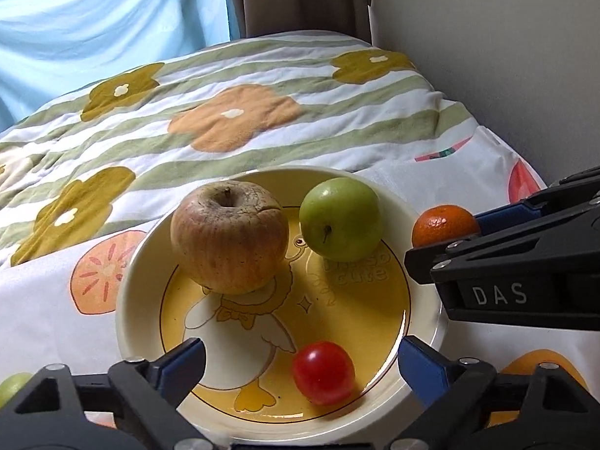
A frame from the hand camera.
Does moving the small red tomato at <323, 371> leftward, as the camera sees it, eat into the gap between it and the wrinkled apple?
yes
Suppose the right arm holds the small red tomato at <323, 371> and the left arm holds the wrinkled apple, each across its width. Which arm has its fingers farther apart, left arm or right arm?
left arm
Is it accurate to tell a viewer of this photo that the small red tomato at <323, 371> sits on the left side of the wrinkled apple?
no
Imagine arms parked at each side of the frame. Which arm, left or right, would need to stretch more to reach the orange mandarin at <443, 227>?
left
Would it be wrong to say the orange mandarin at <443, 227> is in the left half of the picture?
yes
